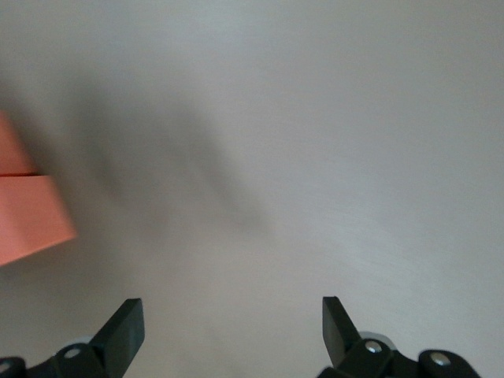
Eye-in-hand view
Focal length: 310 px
delta to the orange block at (35, 224) (gripper frame) (mm; count right and up and forward as positive): [-166, +22, +87]
